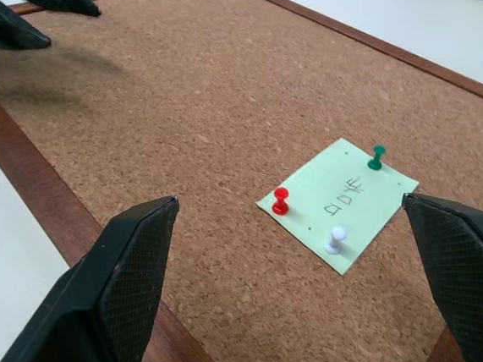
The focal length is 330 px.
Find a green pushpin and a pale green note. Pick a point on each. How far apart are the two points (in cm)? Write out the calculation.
Green pushpin: at (374, 163), depth: about 18.2 cm
Pale green note: at (334, 190), depth: about 17.0 cm
Difference in the image plane: about 2.9 cm
Depth difference = 18.2 - 17.0 = 1.2 cm
Total distance = sqrt(difference in the image plane^2 + depth difference^2) = sqrt(2.9^2 + 1.2^2) = 3.1 cm
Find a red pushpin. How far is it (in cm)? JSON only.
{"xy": [280, 207], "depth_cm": 15.8}
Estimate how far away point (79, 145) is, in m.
0.175
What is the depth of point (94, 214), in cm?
14.7
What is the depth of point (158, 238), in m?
0.086
